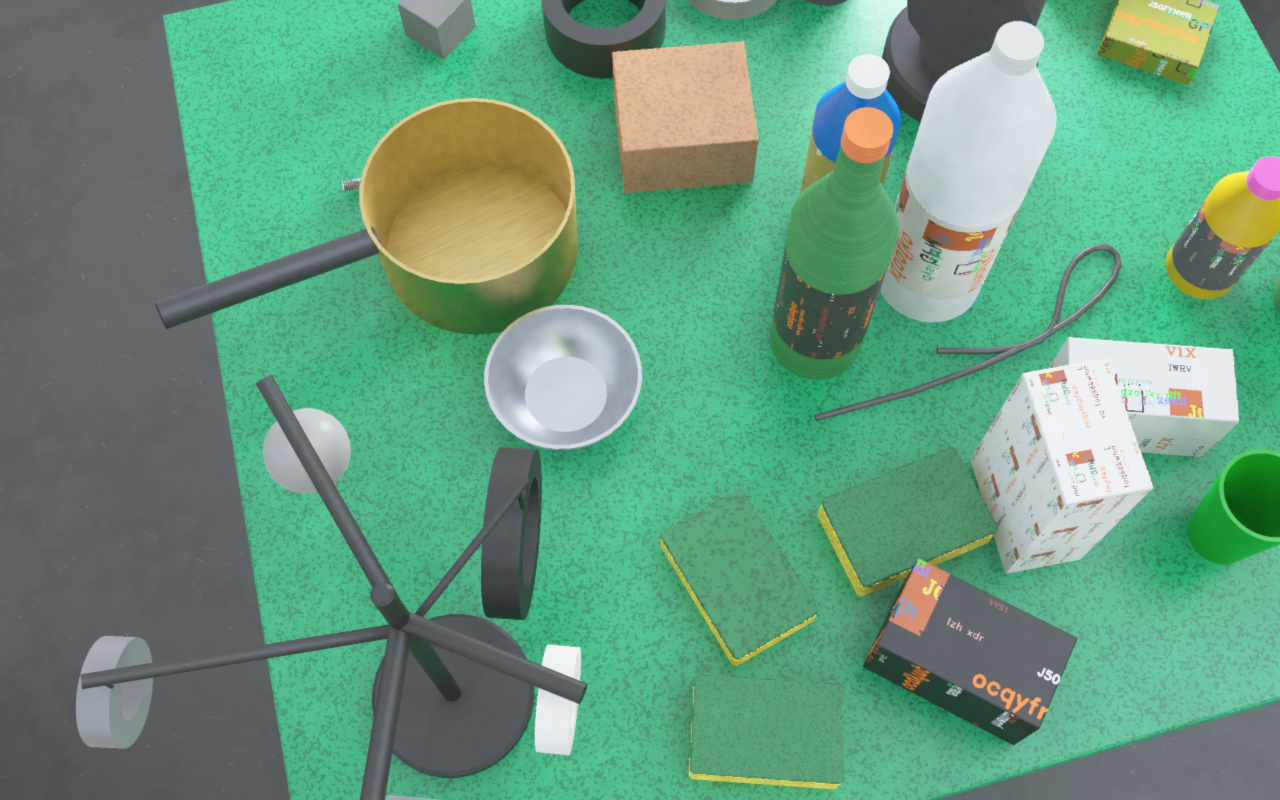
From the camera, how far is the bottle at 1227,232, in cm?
Looks like 104.3 cm.
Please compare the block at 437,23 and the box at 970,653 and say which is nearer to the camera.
The nearer one is the box.
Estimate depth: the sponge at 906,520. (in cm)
I'd say 102.2 cm.
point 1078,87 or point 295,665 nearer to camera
Looks like point 295,665.
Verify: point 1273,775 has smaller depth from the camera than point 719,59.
No.
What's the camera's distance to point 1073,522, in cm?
The camera is 93.3 cm from point 1073,522.
